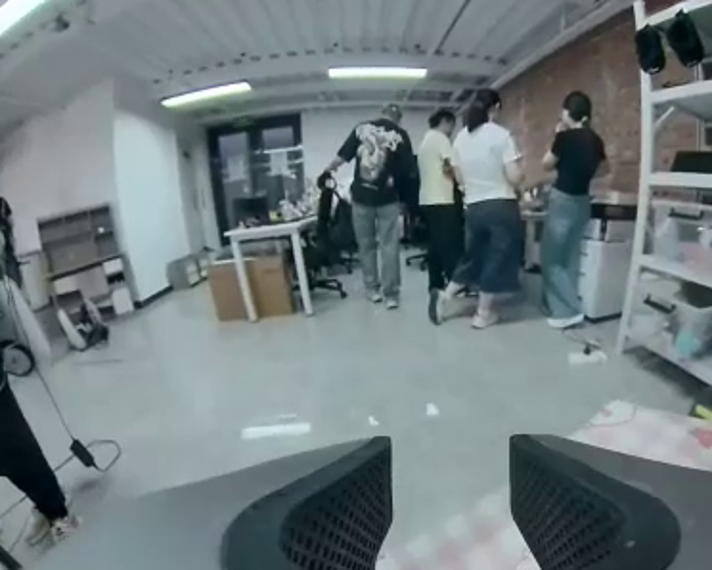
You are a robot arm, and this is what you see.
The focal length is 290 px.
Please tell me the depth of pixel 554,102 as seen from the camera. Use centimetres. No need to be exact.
226 cm

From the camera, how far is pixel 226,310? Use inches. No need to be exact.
102 in

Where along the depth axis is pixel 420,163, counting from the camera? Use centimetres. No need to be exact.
214 cm

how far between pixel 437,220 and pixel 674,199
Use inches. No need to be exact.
68 in

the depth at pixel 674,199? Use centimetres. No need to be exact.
109 cm

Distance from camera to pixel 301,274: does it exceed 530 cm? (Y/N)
N

